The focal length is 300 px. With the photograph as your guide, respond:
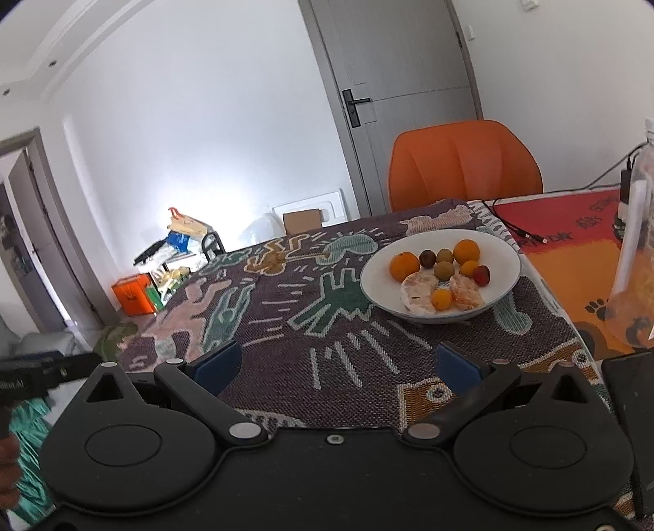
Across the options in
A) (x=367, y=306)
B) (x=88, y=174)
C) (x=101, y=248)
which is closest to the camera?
(x=367, y=306)

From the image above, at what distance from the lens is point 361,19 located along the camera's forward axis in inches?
51.59

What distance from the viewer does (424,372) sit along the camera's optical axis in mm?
272

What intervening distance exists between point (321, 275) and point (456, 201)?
1.139 ft

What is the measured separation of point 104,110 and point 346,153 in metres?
1.946

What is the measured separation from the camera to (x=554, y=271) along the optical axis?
0.348m

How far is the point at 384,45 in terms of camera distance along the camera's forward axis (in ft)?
4.544

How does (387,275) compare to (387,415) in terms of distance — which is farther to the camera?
(387,275)

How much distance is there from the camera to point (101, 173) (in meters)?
1.856

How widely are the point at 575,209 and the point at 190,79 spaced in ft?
6.952

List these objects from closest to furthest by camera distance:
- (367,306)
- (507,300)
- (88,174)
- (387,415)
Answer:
(387,415)
(507,300)
(367,306)
(88,174)

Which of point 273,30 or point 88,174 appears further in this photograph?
point 88,174

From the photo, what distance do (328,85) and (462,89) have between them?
795mm

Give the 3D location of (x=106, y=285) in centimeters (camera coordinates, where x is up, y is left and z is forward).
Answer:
(-13.6, 214.4, 223.3)

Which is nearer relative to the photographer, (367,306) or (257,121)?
(367,306)

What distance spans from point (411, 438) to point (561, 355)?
0.262 metres

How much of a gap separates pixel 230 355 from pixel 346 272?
372 millimetres

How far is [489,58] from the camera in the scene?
1.120 metres

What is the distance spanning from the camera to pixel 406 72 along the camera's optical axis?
1.457 metres

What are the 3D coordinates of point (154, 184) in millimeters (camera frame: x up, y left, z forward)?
(642, 1348, 1900)

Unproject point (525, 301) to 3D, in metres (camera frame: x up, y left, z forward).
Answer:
(-0.035, -0.217, 0.302)

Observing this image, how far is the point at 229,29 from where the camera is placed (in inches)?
53.68

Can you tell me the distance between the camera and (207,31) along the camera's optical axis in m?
1.363
